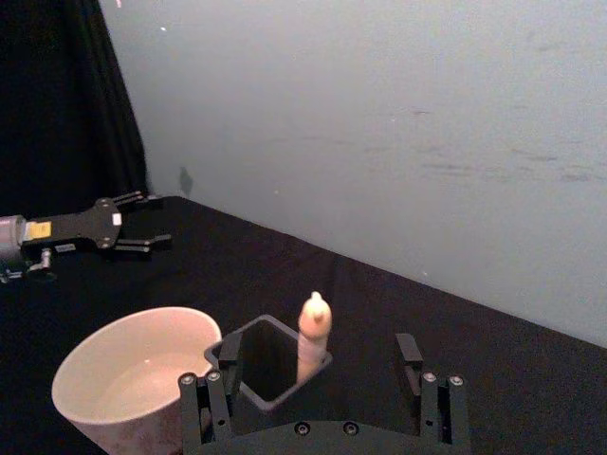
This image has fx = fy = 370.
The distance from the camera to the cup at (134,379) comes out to 35.2 cm.
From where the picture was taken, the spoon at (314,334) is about 19.0 cm away.
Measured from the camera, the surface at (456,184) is 42.1 cm away.
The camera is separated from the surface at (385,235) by 52.0 cm.
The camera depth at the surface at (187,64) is 72.5 cm.
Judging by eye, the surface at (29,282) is 60.8 cm from the camera.
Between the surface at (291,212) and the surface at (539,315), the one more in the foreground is the surface at (539,315).
